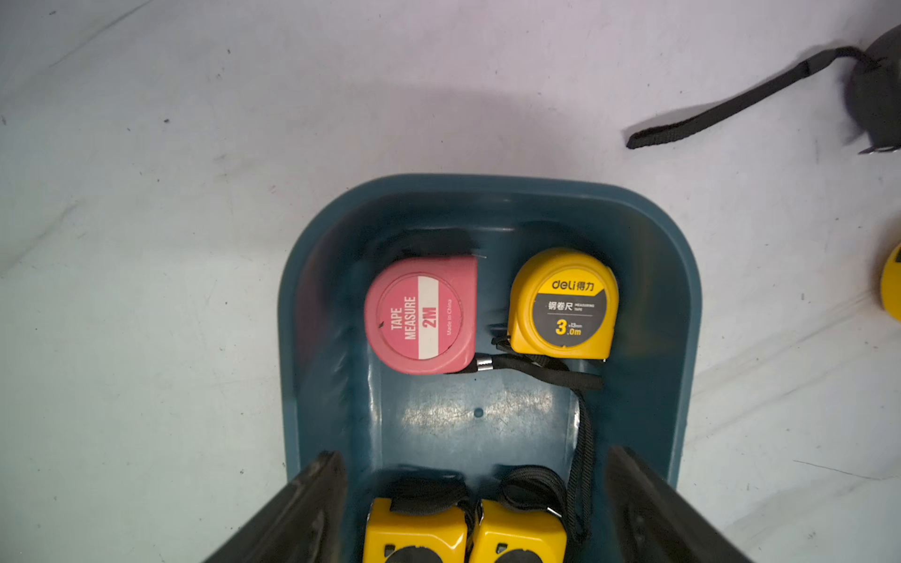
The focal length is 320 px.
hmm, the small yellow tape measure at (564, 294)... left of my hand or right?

Right.

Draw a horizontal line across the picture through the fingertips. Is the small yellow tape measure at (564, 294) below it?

No.

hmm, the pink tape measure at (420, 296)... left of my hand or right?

Left.

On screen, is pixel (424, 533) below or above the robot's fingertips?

Below.

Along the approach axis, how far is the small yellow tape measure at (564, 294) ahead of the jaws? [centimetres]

7.5 centimetres.

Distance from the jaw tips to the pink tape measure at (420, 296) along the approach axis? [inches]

2.8 inches.

